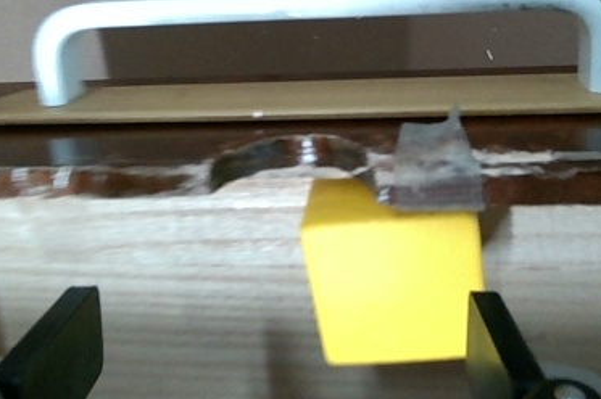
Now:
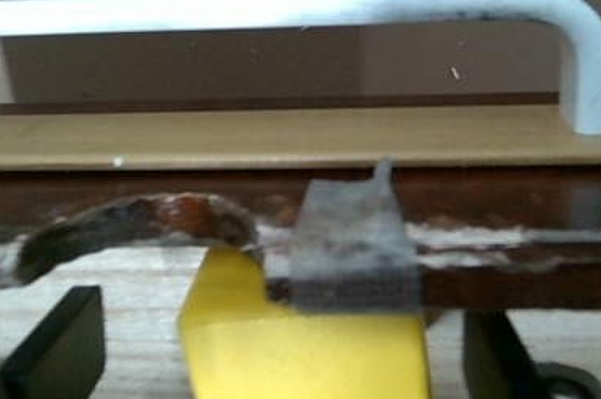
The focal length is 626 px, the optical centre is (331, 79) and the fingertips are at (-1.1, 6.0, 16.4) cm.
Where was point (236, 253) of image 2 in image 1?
[342, 180]
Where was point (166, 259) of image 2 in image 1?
[268, 199]
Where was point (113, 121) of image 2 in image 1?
[243, 87]
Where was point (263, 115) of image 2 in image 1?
[355, 82]
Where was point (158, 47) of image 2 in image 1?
[233, 35]
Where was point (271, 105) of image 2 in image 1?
[357, 76]
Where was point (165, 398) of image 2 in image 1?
[261, 313]
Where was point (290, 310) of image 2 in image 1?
[386, 214]
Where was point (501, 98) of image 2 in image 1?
[533, 69]
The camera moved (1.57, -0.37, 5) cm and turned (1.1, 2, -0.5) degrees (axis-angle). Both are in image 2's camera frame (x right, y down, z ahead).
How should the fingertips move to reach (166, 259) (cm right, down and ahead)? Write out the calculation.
Same point in image 1: (268, 199)
Lens distortion: small
Without the rotation = (268, 199) rotated by (-1.1, -2, 0.5) degrees = (244, 211)
Shift in x = 244 - 166 = 78 px
Pixels from centre = 244 - 331 = -87 px
Depth = (focal length * move right - pixels from centre * move ahead) / shift = (626 * 1.57 - (-87) * 5) / 78 = (982.82 - (-435)) / 78 = 1417.82 / 78 = 18.2 cm
Right of the camera = (x - centre x) * depth / focal length = (166 - 331) * 18.2 / 626 = -4.8 cm
Down from the camera = (y - centre y) * depth / focal length = (259 - 79) * 18.2 / 626 = 5.2 cm
From the fingertips = (right, down, depth) - fingertips = (-4.8, 5.2, 18.2) - (-1.1, 6.0, 16.4) = (-3.7, -0.8, 1.8) cm
Between the fingers? no
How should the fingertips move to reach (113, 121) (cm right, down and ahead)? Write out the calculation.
Same point in image 1: (243, 87)
Lens distortion: small
Without the rotation = (243, 87) rotated by (-1.1, -2, 0.5) degrees = (220, 98)
Shift in x = 220 - 113 = 107 px
Pixels from centre = 220 - 331 = -111 px
Depth = (focal length * move right - pixels from centre * move ahead) / shift = (626 * 1.57 - (-111) * 5) / 107 = (982.82 - (-555)) / 107 = 1537.82 / 107 = 14.4 cm
Right of the camera = (x - centre x) * depth / focal length = (113 - 331) * 14.4 / 626 = -5.0 cm
Down from the camera = (y - centre y) * depth / focal length = (121 - 79) * 14.4 / 626 = 1.0 cm
From the fingertips = (right, down, depth) - fingertips = (-5.0, 1.0, 14.4) - (-1.1, 6.0, 16.4) = (-3.9, -5.0, -2.0) cm
Between the fingers? no
